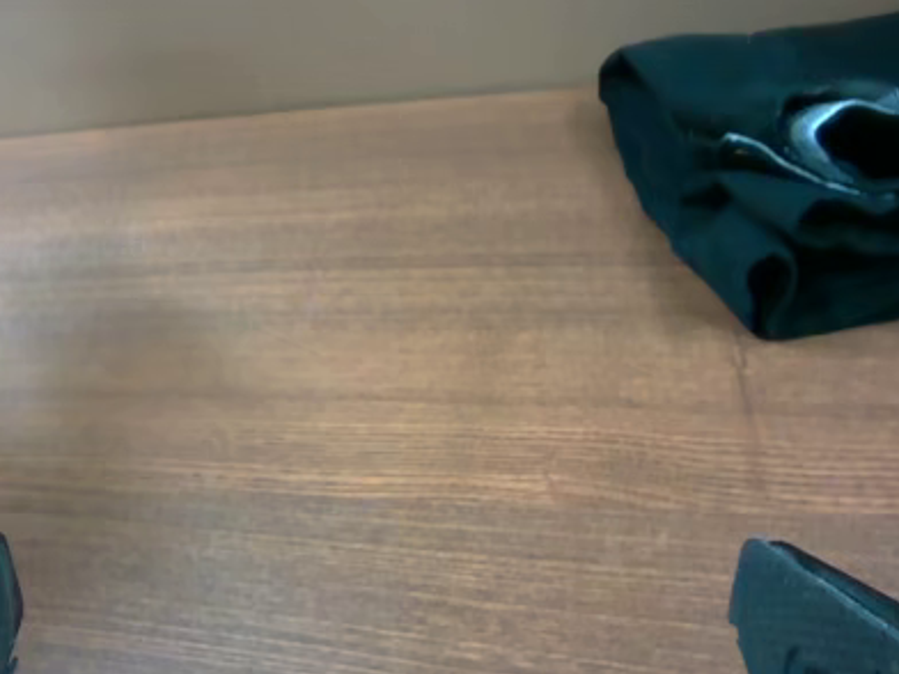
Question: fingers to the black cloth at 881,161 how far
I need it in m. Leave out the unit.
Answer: 0.324

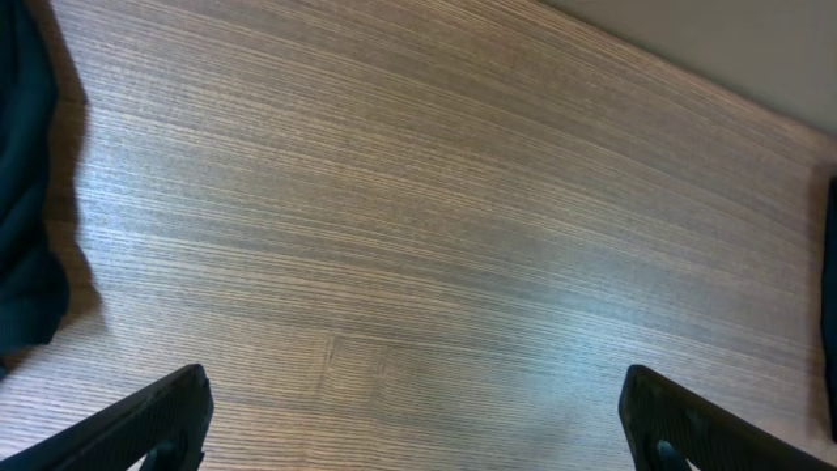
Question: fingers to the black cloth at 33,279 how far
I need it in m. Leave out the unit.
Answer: 0.223

